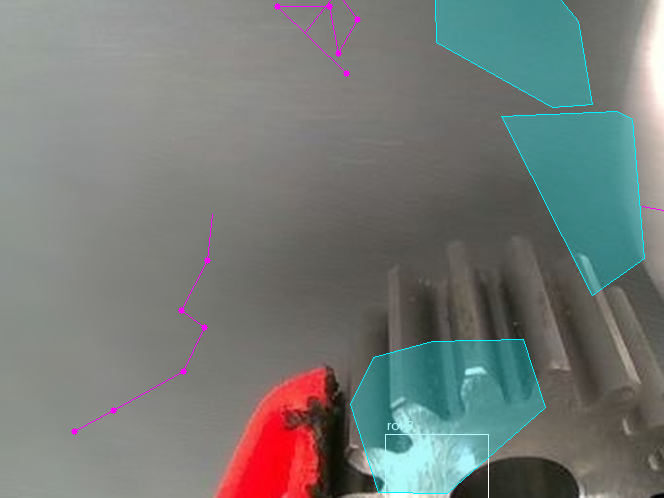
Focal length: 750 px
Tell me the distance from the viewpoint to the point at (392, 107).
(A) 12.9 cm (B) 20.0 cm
(A)
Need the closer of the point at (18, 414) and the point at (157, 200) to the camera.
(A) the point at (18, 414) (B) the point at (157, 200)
(B)
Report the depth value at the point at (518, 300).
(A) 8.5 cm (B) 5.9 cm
(A)
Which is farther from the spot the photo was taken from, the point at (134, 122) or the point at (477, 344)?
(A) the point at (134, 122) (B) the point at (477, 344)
(A)
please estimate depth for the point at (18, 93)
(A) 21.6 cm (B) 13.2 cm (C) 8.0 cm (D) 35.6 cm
(B)
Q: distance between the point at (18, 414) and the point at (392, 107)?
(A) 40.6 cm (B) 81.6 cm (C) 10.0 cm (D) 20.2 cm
(C)
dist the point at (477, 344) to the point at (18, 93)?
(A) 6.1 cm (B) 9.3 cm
(B)
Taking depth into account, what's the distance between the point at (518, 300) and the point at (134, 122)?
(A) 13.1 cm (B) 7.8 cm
(B)
